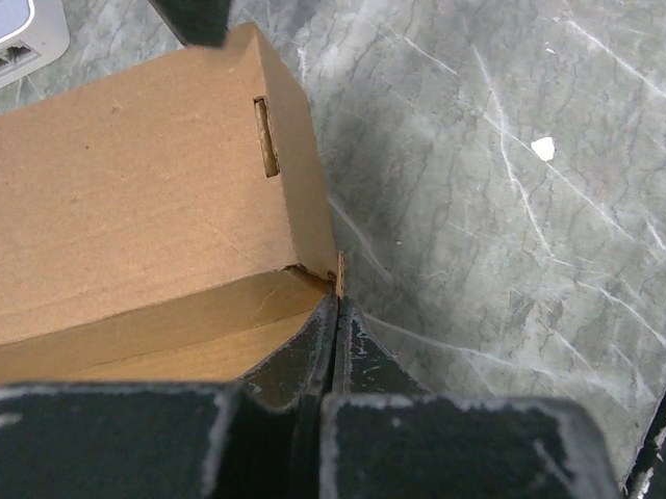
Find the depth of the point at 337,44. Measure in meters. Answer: 0.210
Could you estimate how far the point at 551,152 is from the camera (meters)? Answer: 0.173
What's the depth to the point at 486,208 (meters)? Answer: 0.175
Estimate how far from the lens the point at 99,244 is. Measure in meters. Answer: 0.155
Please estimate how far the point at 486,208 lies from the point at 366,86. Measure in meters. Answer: 0.077
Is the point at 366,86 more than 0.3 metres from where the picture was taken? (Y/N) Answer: N
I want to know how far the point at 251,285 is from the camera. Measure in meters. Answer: 0.144
